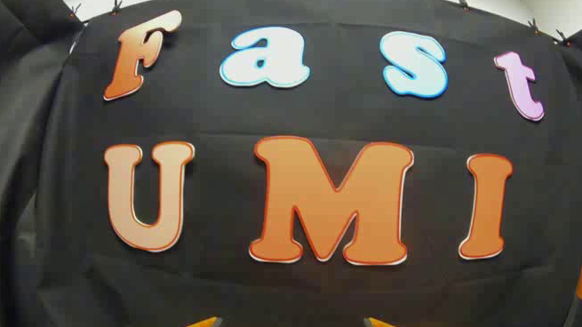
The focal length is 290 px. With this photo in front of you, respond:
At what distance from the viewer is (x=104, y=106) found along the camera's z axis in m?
0.746

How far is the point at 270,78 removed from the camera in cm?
72.1

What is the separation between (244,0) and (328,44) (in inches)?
13.43

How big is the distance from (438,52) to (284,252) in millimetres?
745

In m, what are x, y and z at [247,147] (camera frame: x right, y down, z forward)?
(-0.106, -0.044, 0.687)

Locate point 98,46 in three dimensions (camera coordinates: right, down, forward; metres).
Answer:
(-0.708, -0.520, 0.798)

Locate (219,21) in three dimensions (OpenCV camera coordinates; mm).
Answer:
(-216, -503, 762)

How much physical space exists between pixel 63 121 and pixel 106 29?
1.413 ft

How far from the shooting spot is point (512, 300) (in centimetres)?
52.1

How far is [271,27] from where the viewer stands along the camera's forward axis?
0.749m

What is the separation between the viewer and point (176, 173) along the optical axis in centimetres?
67.8

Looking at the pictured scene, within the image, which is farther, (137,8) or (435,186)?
(137,8)

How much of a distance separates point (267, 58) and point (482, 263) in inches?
33.21

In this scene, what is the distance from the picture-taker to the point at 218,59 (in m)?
0.738

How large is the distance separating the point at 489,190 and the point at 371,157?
0.331 metres

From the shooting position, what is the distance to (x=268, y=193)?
660mm

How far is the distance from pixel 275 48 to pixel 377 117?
0.351 meters

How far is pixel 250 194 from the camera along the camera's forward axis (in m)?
0.670

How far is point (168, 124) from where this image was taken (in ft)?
2.323
